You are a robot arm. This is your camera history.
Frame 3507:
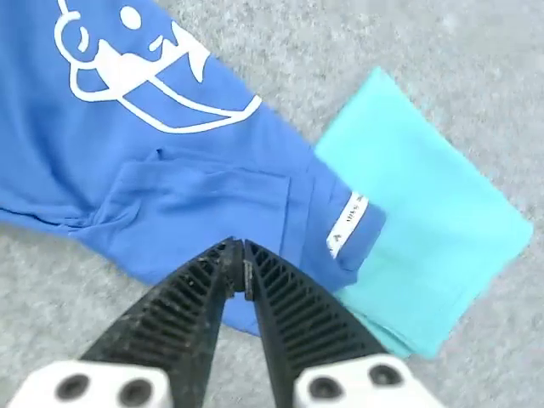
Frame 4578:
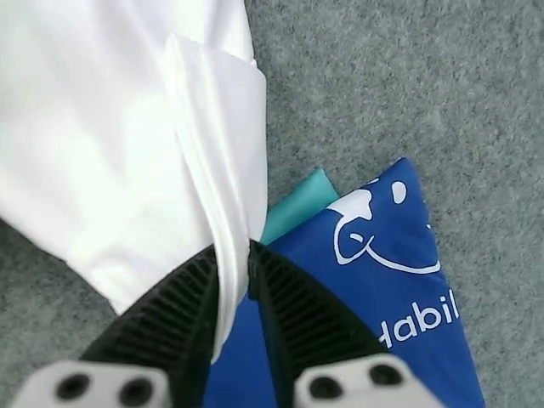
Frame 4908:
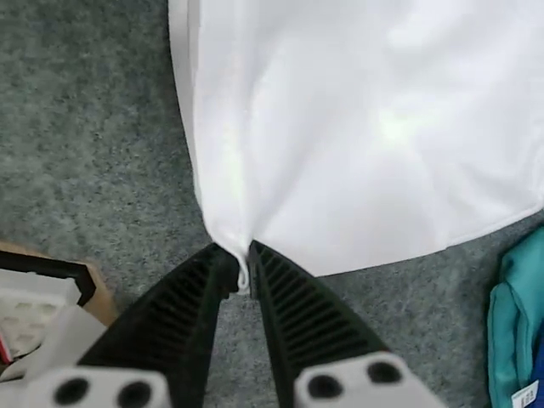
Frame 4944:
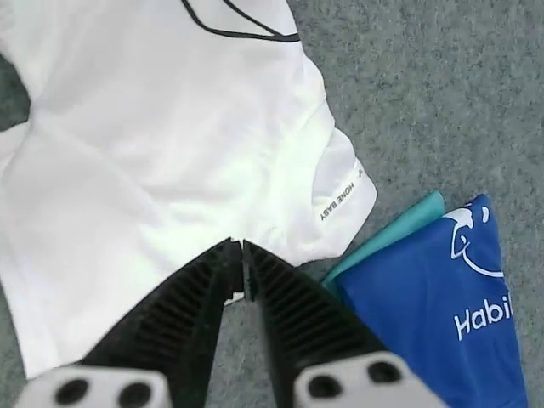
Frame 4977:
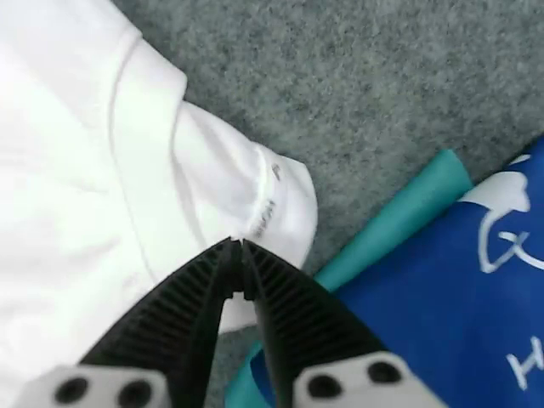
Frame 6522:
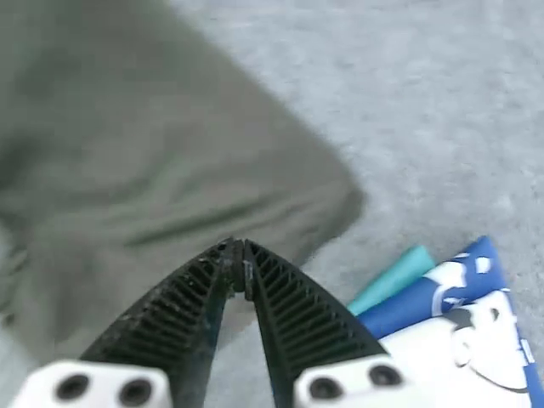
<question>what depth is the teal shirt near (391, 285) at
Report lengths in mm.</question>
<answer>about 258 mm</answer>
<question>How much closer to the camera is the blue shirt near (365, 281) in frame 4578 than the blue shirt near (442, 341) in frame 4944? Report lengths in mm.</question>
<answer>70 mm</answer>
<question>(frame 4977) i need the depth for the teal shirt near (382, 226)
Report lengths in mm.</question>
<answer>about 153 mm</answer>
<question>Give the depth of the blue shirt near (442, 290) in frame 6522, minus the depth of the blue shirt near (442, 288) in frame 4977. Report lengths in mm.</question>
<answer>104 mm</answer>
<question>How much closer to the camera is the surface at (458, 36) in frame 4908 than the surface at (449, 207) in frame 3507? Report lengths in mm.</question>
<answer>115 mm</answer>
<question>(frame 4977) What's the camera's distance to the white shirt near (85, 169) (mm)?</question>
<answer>about 132 mm</answer>
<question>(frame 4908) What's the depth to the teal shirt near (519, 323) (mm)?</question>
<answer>about 198 mm</answer>
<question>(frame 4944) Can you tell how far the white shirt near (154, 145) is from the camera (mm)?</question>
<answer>about 218 mm</answer>
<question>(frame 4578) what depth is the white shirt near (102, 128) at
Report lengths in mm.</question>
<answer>about 154 mm</answer>
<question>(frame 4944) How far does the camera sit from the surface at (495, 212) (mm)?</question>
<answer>about 324 mm</answer>
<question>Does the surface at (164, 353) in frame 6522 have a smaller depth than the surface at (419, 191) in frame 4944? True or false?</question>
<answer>true</answer>
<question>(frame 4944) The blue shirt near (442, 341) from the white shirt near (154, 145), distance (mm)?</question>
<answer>about 236 mm</answer>
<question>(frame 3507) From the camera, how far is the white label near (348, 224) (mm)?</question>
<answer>about 232 mm</answer>
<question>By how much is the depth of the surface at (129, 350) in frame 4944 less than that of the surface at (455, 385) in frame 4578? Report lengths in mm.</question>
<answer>149 mm</answer>
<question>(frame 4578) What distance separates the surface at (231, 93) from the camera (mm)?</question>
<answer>about 150 mm</answer>
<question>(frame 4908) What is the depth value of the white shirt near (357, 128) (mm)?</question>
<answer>about 167 mm</answer>
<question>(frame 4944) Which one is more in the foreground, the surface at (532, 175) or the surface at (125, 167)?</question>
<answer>the surface at (125, 167)</answer>
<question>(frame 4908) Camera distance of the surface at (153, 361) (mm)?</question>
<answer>about 83 mm</answer>
